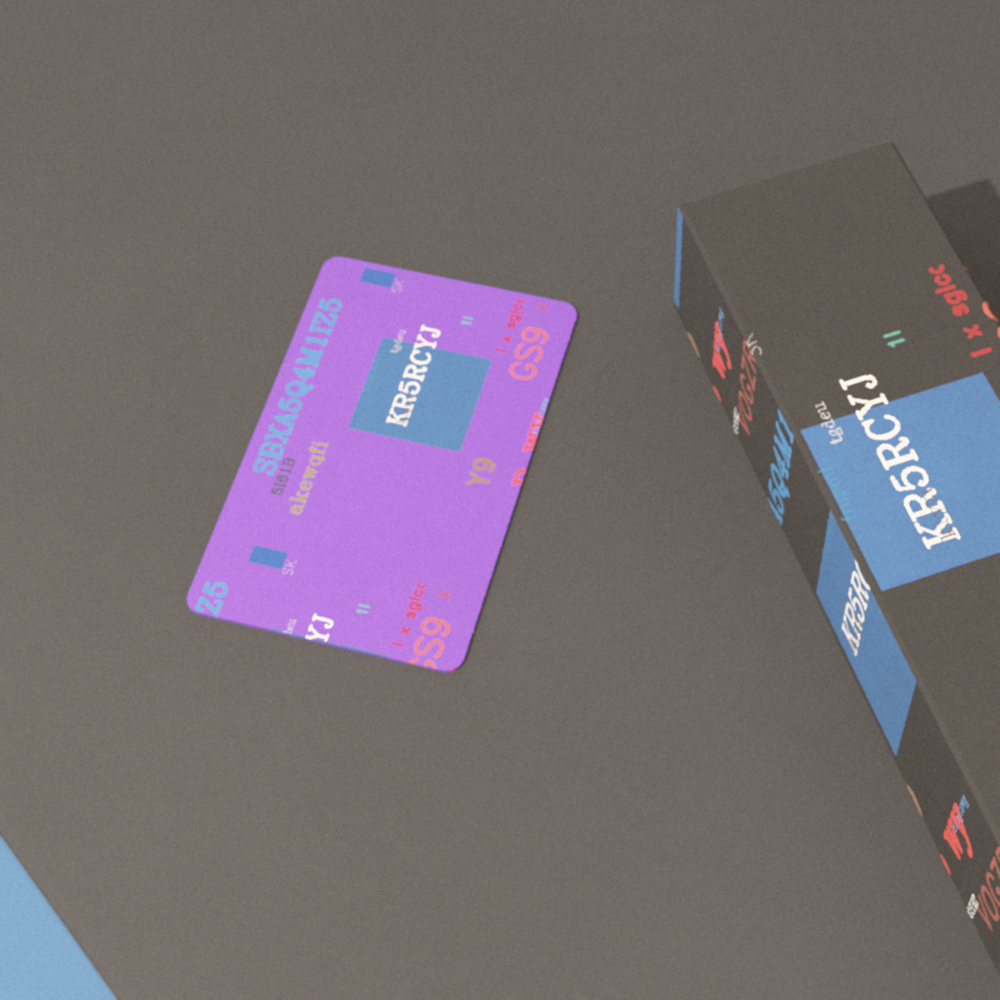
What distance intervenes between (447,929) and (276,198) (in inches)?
6.54

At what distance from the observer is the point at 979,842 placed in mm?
337

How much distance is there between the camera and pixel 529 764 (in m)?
0.373

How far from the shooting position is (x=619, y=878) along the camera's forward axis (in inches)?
14.23

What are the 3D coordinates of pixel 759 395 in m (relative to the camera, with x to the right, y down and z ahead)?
(0.047, -0.019, 0.382)

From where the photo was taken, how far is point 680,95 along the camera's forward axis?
45.4cm

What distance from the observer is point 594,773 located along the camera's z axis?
37.2cm

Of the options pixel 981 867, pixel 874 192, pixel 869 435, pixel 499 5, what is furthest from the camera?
pixel 499 5

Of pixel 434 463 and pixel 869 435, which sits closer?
pixel 869 435

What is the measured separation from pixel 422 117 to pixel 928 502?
0.507 ft

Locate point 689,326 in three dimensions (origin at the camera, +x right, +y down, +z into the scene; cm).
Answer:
(3.8, -3.4, 41.6)

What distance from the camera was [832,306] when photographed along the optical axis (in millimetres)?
382

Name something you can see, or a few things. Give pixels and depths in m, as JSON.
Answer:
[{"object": "card", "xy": [386, 464], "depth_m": 0.407}]

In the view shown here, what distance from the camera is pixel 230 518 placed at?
1.319 ft

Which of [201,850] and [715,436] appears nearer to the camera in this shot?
[201,850]

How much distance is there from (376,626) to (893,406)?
0.102 meters

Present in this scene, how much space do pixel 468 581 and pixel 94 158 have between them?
0.441 feet

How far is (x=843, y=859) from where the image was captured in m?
0.361
